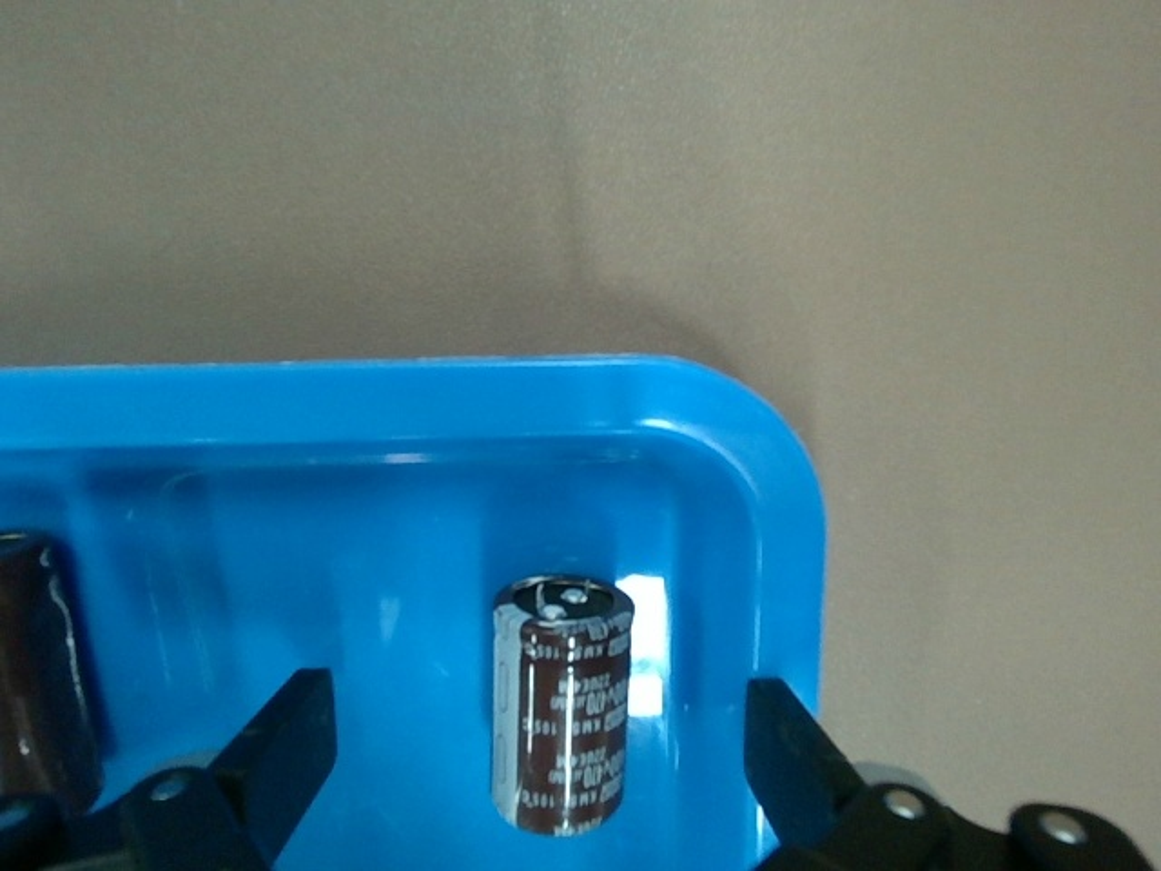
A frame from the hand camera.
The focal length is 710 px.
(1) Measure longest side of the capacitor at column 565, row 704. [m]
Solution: I'd guess 0.052 meters.
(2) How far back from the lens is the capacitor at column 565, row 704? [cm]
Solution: I'd say 13.6 centimeters.
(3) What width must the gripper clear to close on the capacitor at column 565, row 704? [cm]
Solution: It's about 2.7 centimeters across.
